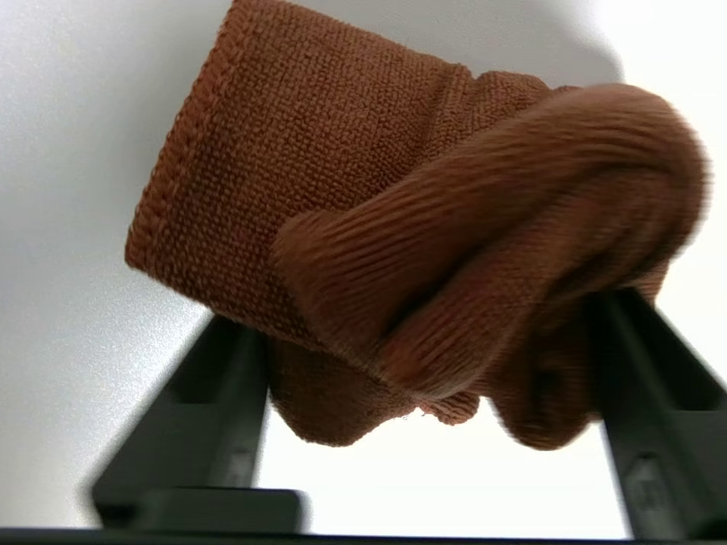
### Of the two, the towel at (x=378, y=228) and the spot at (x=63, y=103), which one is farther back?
the spot at (x=63, y=103)

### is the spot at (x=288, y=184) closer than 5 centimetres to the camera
no

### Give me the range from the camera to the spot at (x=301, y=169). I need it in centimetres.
approximately 9.7 centimetres

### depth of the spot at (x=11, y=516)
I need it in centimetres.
approximately 16.0 centimetres

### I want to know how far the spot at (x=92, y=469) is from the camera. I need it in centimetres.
approximately 15.9 centimetres

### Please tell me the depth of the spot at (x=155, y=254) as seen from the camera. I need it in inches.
approximately 3.7 inches

